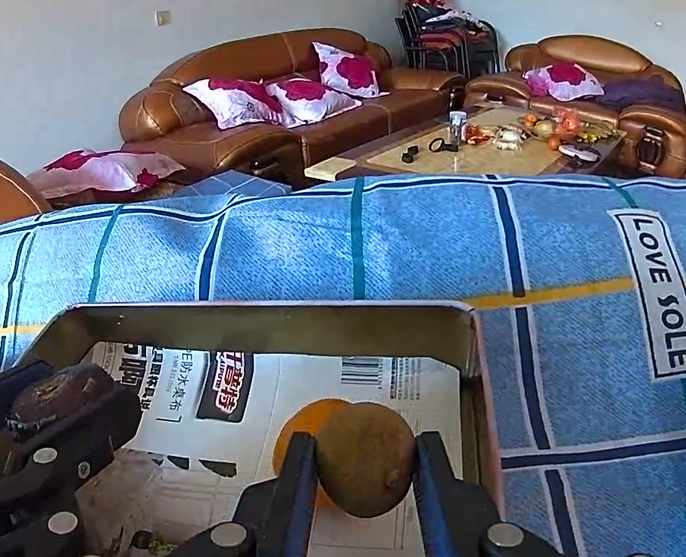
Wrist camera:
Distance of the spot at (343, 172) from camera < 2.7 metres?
yes
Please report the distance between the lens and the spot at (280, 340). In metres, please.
~0.206 metres
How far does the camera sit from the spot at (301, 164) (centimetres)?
~207.9 centimetres
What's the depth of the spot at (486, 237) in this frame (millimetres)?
~225 millimetres
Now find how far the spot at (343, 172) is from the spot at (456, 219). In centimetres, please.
~121.9 centimetres
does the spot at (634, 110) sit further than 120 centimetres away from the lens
yes
